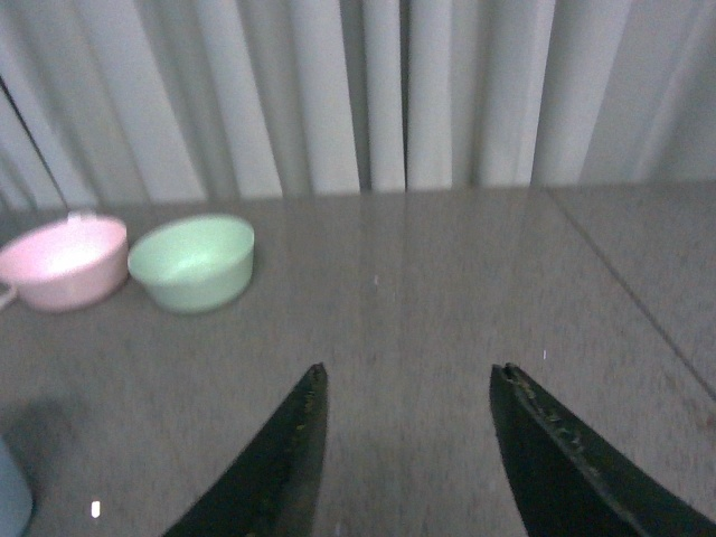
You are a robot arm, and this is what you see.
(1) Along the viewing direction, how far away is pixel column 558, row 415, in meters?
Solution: 0.078 meters
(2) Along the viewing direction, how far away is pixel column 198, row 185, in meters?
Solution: 0.628 meters
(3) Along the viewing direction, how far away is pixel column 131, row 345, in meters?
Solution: 0.385 meters
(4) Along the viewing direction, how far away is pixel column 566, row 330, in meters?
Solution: 0.374 meters
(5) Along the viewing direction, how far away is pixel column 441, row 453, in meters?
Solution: 0.285 meters
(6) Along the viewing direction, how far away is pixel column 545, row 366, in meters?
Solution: 0.342 meters
